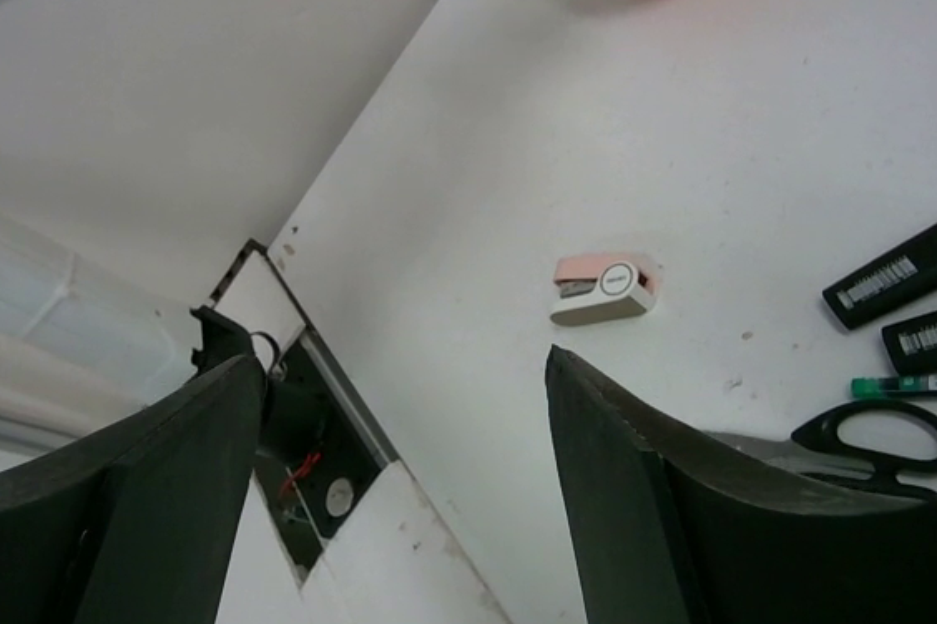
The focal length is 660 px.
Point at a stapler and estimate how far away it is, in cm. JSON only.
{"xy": [607, 286], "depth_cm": 38.5}
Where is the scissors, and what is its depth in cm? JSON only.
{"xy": [813, 452], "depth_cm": 29.5}
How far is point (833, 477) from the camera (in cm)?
28.6
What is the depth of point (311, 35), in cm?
72.6
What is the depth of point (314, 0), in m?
0.71
